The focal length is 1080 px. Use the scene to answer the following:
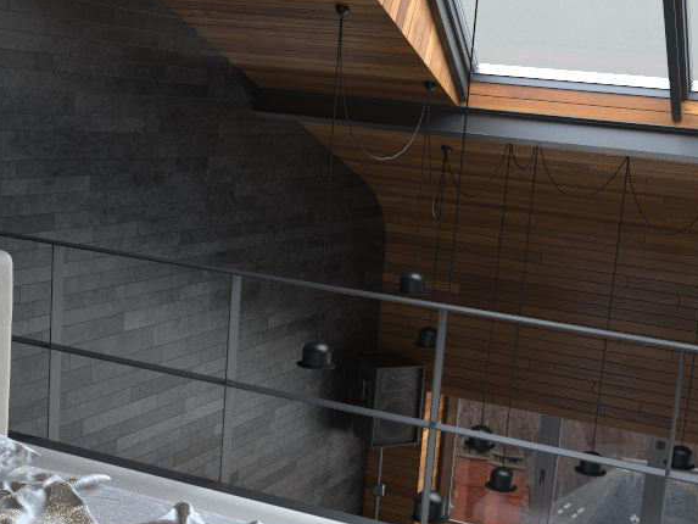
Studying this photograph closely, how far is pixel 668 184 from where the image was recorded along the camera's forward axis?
22.8 ft

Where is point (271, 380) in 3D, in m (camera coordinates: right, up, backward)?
(-0.55, -0.85, -7.79)

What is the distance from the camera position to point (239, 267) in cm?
720

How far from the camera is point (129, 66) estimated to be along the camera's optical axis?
5939 mm

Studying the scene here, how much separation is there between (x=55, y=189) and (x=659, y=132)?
3.27 m

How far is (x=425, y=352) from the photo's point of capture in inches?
362

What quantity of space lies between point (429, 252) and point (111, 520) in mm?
6632

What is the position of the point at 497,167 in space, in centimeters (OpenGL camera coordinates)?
(104, 66, -750)

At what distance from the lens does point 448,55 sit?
20.5 feet

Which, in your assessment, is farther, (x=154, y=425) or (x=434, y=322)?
(x=434, y=322)

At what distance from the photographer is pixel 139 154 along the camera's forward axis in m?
6.11

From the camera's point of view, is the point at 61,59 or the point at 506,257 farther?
the point at 506,257

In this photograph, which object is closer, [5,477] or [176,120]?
[5,477]

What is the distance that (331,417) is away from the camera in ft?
28.8

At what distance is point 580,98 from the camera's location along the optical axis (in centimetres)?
625

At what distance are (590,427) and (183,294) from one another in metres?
4.09

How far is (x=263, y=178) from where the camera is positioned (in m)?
7.32

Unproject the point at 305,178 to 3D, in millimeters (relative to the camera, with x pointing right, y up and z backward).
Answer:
(-310, 597, -7834)

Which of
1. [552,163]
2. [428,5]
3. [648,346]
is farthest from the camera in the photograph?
[648,346]

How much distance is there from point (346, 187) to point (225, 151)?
5.74 ft

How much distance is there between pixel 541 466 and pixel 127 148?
4.99 m

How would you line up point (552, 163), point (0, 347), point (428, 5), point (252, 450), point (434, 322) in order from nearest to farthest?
1. point (0, 347)
2. point (428, 5)
3. point (552, 163)
4. point (252, 450)
5. point (434, 322)

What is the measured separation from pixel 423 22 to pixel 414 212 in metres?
3.17
